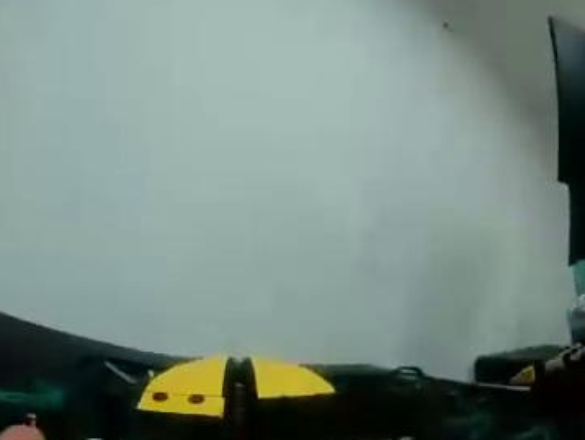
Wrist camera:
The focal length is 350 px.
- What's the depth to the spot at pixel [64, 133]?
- From the look of it, the spot at pixel [64, 133] is 52.5 cm from the camera.
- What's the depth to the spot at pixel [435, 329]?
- From the look of it, the spot at pixel [435, 329] is 106.7 cm from the camera.
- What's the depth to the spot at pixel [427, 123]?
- From the look of it, the spot at pixel [427, 123] is 114.8 cm from the camera.
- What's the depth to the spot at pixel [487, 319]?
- From the look of it, the spot at pixel [487, 319] is 129.4 cm from the camera.
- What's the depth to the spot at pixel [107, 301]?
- From the look of it, the spot at pixel [107, 301] is 54.7 cm from the camera.
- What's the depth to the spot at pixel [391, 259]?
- From the look of it, the spot at pixel [391, 259] is 95.9 cm from the camera.
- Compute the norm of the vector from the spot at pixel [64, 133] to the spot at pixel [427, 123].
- The real-world distance between the spot at pixel [64, 133] and the spot at pixel [427, 123] is approximately 111.5 cm.
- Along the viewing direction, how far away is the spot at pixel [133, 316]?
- Seen from the camera, the spot at pixel [133, 316] lies at a depth of 57.1 cm.
